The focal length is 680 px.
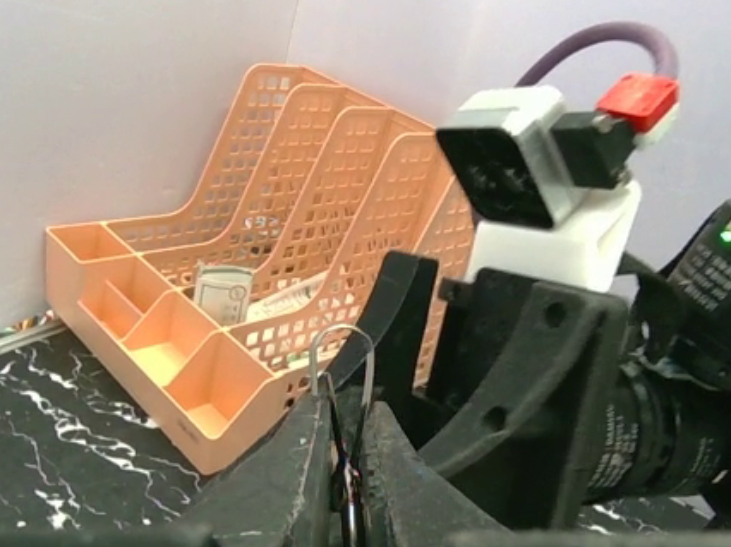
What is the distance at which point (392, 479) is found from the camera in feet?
0.313

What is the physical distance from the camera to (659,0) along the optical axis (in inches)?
25.60

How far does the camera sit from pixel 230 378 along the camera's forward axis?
61.8 centimetres

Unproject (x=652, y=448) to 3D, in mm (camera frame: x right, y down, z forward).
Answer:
(100, 61, 231)

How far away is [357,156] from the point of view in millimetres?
762

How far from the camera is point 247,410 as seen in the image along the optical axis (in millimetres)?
569

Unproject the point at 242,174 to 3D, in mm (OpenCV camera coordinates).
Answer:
(-155, -124, 859)

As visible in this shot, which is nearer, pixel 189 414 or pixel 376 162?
pixel 189 414

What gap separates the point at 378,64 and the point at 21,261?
1.501 feet

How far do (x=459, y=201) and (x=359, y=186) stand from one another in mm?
160

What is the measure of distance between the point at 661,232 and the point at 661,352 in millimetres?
498

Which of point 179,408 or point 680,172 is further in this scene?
point 680,172

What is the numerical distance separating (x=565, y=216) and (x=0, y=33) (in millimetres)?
569

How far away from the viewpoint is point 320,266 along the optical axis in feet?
2.607

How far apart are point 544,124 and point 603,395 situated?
0.081m

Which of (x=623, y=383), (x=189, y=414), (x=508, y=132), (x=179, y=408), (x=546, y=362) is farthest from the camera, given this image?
(x=189, y=414)

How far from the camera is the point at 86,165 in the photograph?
0.726 meters

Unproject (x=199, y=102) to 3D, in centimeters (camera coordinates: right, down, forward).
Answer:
(-19.6, -20.2, 81.1)

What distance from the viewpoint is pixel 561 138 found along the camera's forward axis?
20.4cm

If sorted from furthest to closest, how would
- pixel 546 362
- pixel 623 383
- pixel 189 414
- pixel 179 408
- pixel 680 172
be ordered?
pixel 680 172
pixel 189 414
pixel 179 408
pixel 623 383
pixel 546 362

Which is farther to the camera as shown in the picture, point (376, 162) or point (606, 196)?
point (376, 162)

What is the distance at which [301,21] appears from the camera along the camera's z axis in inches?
33.90

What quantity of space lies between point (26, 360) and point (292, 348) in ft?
0.865
